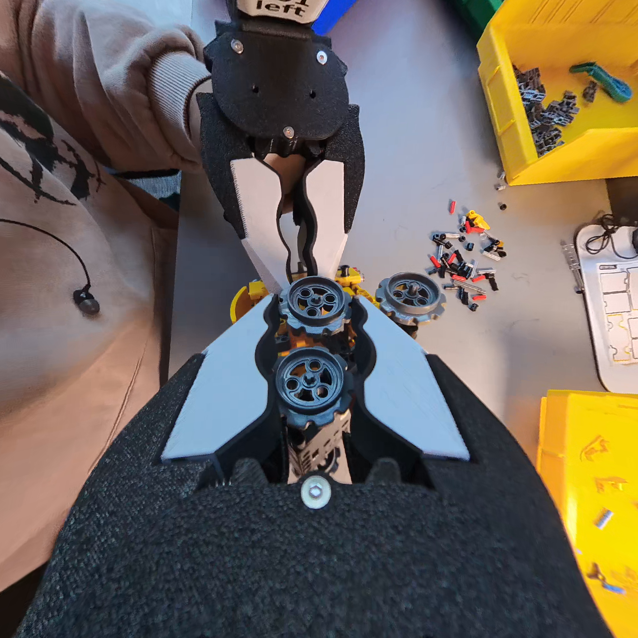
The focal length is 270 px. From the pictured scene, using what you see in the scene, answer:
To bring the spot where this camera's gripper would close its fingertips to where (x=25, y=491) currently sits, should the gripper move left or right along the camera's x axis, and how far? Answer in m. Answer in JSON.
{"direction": "left", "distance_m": 0.228}

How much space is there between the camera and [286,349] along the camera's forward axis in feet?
0.477

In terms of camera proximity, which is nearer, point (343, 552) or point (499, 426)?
point (343, 552)

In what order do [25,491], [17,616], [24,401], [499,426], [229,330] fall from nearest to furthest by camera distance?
[499,426], [229,330], [24,401], [25,491], [17,616]

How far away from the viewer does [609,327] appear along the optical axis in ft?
1.097

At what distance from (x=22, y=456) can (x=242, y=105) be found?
0.913 feet

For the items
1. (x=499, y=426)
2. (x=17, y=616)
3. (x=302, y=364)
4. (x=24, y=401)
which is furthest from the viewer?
(x=17, y=616)

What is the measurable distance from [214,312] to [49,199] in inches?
6.06

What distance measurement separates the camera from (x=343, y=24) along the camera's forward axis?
1.250ft

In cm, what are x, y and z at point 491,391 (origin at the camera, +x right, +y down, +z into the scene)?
(20.3, 8.6, 31.6)

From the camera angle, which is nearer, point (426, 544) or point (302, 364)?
point (426, 544)

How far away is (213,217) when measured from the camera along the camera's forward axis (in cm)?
31.7

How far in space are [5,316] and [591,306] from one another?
57.0 centimetres

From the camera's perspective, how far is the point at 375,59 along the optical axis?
376 mm

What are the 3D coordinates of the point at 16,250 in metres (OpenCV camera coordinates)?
(-0.201, -0.046, 0.177)

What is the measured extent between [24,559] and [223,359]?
0.323m

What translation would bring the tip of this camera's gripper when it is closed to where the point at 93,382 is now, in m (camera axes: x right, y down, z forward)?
(-0.196, 0.070, 0.081)

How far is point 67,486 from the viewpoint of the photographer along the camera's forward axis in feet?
0.786

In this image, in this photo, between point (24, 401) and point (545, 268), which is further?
point (545, 268)

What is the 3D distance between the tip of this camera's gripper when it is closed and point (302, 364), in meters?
0.045

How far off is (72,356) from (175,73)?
0.215m

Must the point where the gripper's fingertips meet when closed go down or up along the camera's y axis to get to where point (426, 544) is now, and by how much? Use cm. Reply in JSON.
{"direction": "down", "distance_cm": 5.2}

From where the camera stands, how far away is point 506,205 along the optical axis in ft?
1.165

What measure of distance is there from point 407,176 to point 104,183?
13.51 inches

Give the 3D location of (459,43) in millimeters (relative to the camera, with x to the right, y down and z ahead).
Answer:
(207, -407, 395)

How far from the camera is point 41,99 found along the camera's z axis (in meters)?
0.230

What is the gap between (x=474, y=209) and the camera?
35.4 centimetres
